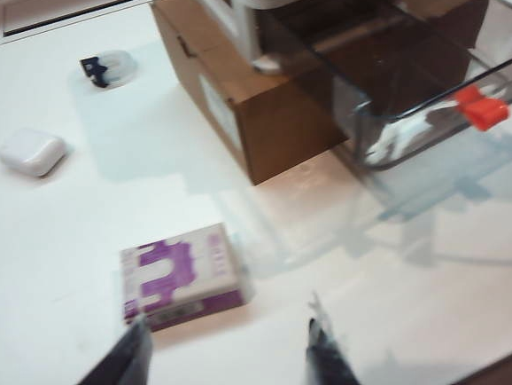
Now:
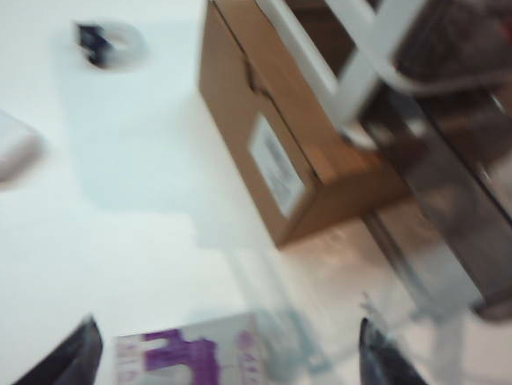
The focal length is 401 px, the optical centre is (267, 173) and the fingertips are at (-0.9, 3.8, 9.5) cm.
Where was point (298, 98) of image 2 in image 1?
[221, 52]
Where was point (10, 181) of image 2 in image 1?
[50, 176]
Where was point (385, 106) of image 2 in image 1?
[275, 32]
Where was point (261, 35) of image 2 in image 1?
[191, 15]
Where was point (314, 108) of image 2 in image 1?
[234, 55]
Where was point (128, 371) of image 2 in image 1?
[128, 268]
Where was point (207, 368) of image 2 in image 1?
[183, 260]
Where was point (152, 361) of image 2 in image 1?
[144, 260]
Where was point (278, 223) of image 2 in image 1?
[242, 159]
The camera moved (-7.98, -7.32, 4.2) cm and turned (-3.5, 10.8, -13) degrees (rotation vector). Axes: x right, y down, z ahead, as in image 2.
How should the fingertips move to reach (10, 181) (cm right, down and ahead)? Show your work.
Match in image 1: (50, 176)
Lens distortion: small
Without the rotation = (50, 176) rotated by (3.5, -10.8, 13) degrees = (-52, 85)
Parallax in y = 85 - 181 = -96 px
Pixels from centre = 85 - 173 = -88 px
Depth = (focal length · move down - pixels from centre · move ahead) / parallax = (401 · (-7.32) - (-88) · 4.2) / (-96) = (-2935.32 - (-369.6)) / (-96) = -2565.72 / (-96) = 26.7 cm
Right of the camera = (x - centre x) · depth / focal length = (10 - 267) · 26.7 / 401 = -17.1 cm
Down from the camera = (y - centre y) · depth / focal length = (181 - 173) · 26.7 / 401 = 0.5 cm
Offset = (right, down, depth) - fingertips = (-17.1, 0.5, 26.7) - (-0.9, 3.8, 9.5) = (-16.2, -3.3, 17.2) cm
If I closed now, would that point be between the fingertips? no
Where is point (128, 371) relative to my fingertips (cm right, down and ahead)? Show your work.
Match in image 1: (128, 268)
Lens distortion: small
Without the rotation = (128, 268) rotated by (3.5, -10.8, 13) degrees = (22, 205)
Parallax in y = 205 - 371 = -166 px
Pixels from centre = 205 - 173 = 32 px
Depth = (focal length · move down - pixels from centre · move ahead) / parallax = (401 · (-7.32) - 32 · 4.2) / (-166) = (-2935.32 - 134.4) / (-166) = -3069.72 / (-166) = 18.5 cm
Right of the camera = (x - centre x) · depth / focal length = (128 - 267) · 18.5 / 401 = -6.4 cm
Down from the camera = (y - centre y) · depth / focal length = (371 - 173) · 18.5 / 401 = 9.1 cm
Offset = (right, down, depth) - fingertips = (-6.4, 9.1, 18.5) - (-0.9, 3.8, 9.5) = (-5.5, 5.3, 9.0) cm
If I closed now, would that point be between the fingertips? no
